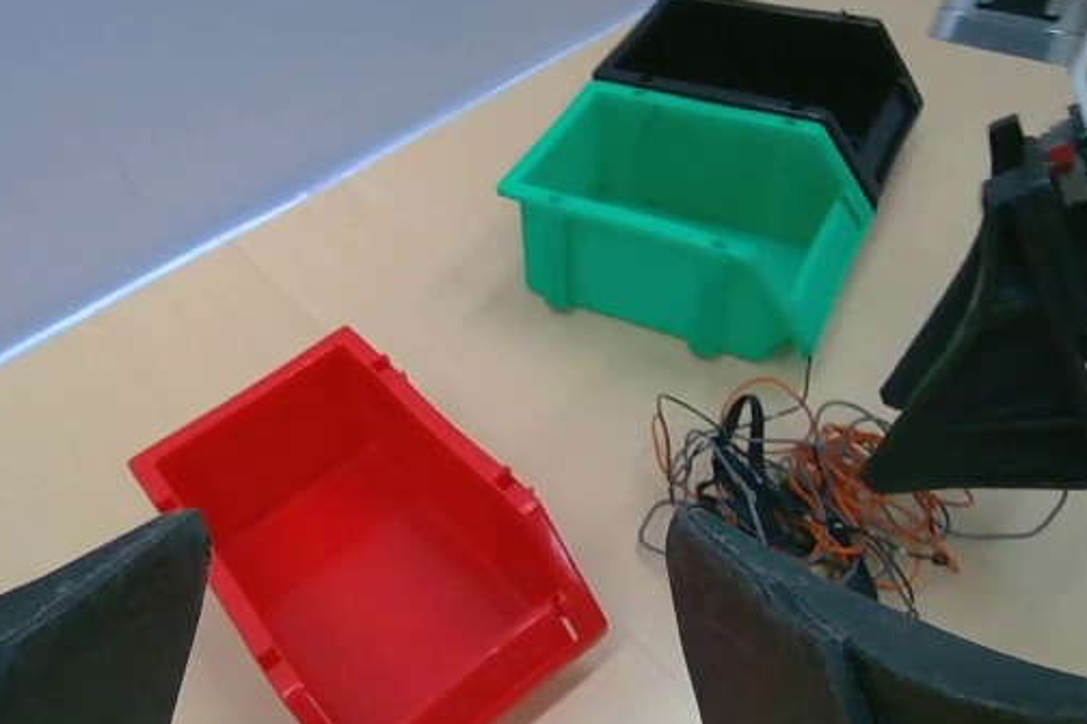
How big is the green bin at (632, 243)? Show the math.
Real size ≈ 19.7 cm
Edges: (500, 187), (854, 257)
Size in the image = √((854 − 500)² + (257 − 187)²) = 361 px
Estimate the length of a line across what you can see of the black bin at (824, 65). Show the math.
Real size ≈ 18.2 cm
Edges: (651, 10), (911, 127)
Size in the image = √((911 − 651)² + (127 − 10)²) = 285 px
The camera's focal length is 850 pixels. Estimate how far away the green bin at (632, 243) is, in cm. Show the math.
Distance from the camera = focal length × real size ÷ size in the image = 850 × 19.7 ÷ 361 = 46.4 cm
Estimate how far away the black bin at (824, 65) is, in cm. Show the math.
Distance from the camera = focal length × real size ÷ size in the image = 850 × 18.2 ÷ 285 = 54.3 cm
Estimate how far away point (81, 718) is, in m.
0.101
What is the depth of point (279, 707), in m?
0.371
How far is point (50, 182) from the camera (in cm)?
49.7
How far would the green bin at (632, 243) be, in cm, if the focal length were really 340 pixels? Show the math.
Distance from the camera = focal length × real size ÷ size in the image = 340 × 19.7 ÷ 361 = 18.6 cm
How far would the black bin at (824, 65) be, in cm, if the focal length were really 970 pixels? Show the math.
Distance from the camera = focal length × real size ÷ size in the image = 970 × 18.2 ÷ 285 = 61.9 cm
